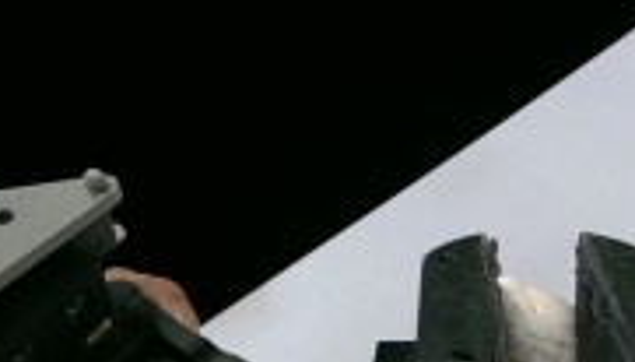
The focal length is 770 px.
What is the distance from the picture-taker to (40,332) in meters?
0.228

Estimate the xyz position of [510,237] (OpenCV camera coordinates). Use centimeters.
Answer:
(10.8, 3.1, 41.3)

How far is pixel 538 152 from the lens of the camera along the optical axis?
1.558 ft

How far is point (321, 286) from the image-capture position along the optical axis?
49.9cm

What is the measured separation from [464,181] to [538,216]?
0.312 feet

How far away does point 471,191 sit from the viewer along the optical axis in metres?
0.484

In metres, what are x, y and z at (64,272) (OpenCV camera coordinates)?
(-0.069, 0.026, 0.230)

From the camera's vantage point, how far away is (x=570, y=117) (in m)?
0.489

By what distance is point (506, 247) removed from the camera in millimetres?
406

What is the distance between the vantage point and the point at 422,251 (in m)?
0.458

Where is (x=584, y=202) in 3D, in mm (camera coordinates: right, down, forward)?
(145, 11, 397)

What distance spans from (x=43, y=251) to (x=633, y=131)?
0.335 metres

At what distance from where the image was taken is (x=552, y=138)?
47.9cm

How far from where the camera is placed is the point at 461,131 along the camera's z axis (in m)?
1.098
